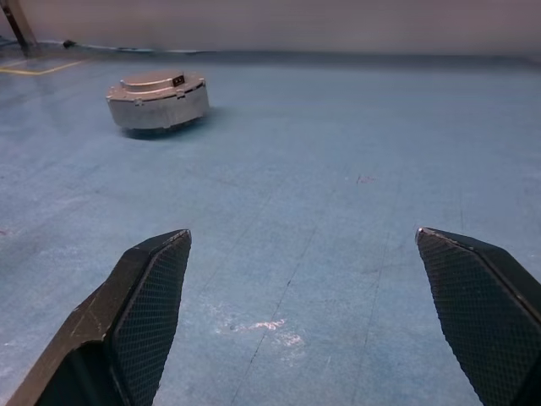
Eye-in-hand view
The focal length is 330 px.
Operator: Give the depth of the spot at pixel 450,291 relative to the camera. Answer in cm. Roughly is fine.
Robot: 9 centimetres
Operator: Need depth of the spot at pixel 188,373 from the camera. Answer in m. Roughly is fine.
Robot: 0.12 metres
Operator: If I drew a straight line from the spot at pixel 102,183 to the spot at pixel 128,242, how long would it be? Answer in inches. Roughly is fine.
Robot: 3 inches
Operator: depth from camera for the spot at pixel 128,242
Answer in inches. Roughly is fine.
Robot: 7 inches
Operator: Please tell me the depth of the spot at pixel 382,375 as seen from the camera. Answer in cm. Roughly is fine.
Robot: 12 centimetres
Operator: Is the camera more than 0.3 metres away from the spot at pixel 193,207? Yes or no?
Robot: no
